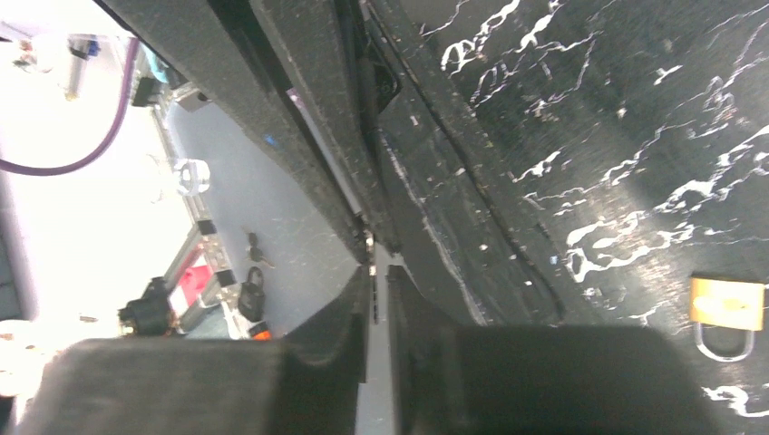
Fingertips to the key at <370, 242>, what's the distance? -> roughly 3 cm
